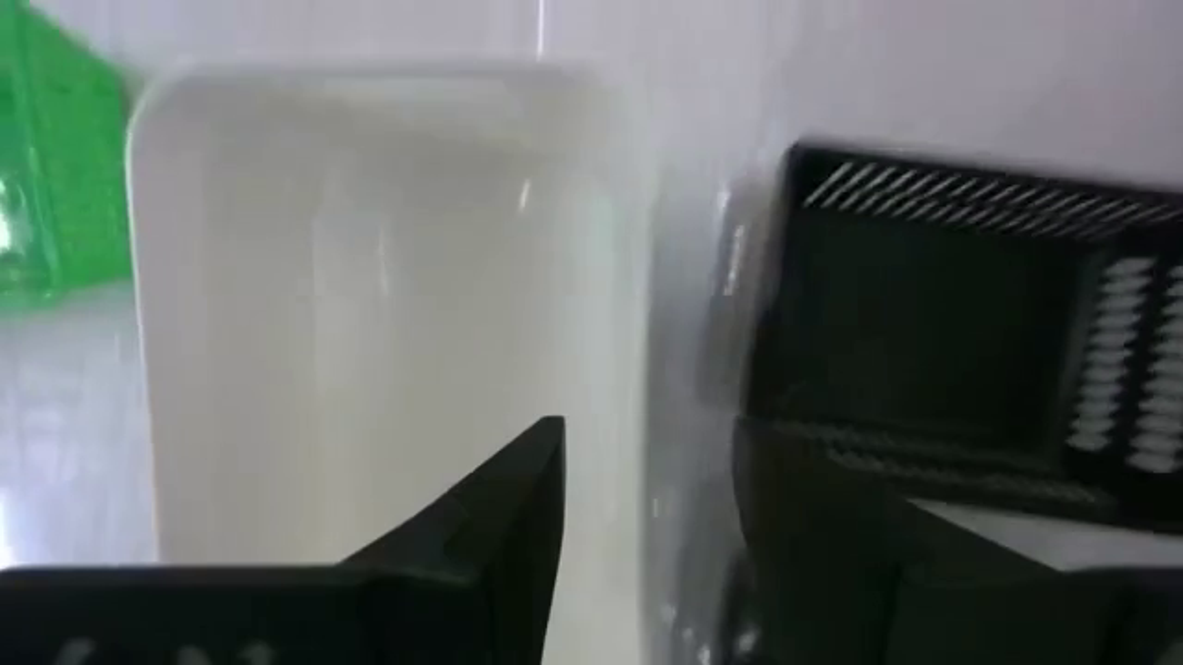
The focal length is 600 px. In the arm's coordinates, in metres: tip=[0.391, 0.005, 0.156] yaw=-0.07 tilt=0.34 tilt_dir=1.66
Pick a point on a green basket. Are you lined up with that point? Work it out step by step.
Green basket: pixel (63, 100)
Spot straight below the gripper: (640, 376)
Offset right in the picture: about -0.220 m
Offset up in the picture: about 0.107 m
Picture right, in the arm's axes = (cos(yaw), sin(yaw)) = (cos(-0.07), sin(-0.07)) = (0.998, -0.070)
Picture up, in the arm's axes = (-sin(yaw), cos(yaw)) = (0.070, 0.998)
Move = offset right * picture right + offset up * picture up = -0.220 * (0.998, -0.070) + 0.107 * (0.070, 0.998) = (-0.212, 0.122) m
Goal = tip + move = (0.391, 0.005) + (-0.212, 0.122) = (0.179, 0.127) m
Distance to move = sqrt((-0.212)^2 + 0.122^2) = 0.245 m
Lined up (within 0.02 m)? 0.245 >= 0.02, so no
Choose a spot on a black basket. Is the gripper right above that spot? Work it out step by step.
Black basket: pixel (967, 357)
Spot straight below the gripper: (640, 376)
Offset right in the picture: about 0.140 m
Offset up in the picture: about 0.008 m
Picture right, in the arm's axes = (cos(yaw), sin(yaw)) = (cos(-0.07), sin(-0.07)) = (0.998, -0.070)
Picture up, in the arm's axes = (-sin(yaw), cos(yaw)) = (0.070, 0.998)
Move = offset right * picture right + offset up * picture up = 0.140 * (0.998, -0.070) + 0.008 * (0.070, 0.998) = (0.140, -0.002) m
Goal = tip + move = (0.391, 0.005) + (0.140, -0.002) = (0.531, 0.003) m
Distance to move = sqrt(0.140^2 + (-0.002)^2) = 0.140 m
Lined up (within 0.02 m)? 0.140 >= 0.02, so no
